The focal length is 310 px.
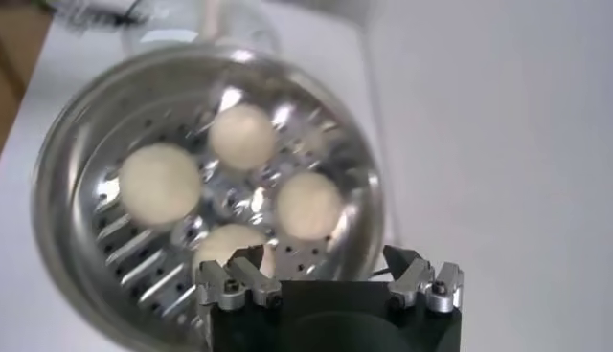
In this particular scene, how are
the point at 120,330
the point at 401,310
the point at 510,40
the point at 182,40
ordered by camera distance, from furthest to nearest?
the point at 182,40, the point at 510,40, the point at 120,330, the point at 401,310

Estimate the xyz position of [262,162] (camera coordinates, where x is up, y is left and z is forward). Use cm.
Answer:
(1.7, 5.3, 35.2)

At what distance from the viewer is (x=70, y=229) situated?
255 mm

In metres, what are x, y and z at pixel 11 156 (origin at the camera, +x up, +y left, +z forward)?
(0.028, 0.396, 0.412)

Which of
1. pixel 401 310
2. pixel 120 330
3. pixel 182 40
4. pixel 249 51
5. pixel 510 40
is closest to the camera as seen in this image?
pixel 401 310

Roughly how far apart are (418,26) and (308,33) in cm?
24.0

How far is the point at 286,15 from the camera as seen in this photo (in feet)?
2.303

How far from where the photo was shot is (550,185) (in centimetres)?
34.5

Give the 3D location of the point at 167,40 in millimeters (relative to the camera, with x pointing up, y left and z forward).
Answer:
(248, 260, 566)

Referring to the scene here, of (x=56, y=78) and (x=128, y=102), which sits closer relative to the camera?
(x=128, y=102)

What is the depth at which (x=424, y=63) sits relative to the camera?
0.563 meters

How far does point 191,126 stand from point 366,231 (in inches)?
8.93

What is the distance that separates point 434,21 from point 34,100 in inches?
25.48

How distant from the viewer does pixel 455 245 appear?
0.457 m

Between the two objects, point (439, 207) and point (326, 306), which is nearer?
point (326, 306)

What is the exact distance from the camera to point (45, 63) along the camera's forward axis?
0.475 metres

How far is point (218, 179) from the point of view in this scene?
0.346 meters

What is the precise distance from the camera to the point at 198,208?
1.071 feet

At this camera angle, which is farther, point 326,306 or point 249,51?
point 249,51

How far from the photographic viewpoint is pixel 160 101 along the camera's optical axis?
352 mm

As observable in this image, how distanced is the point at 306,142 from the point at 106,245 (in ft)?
0.745

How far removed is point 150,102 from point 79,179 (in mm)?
113

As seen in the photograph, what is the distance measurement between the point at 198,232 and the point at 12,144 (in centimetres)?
32.1
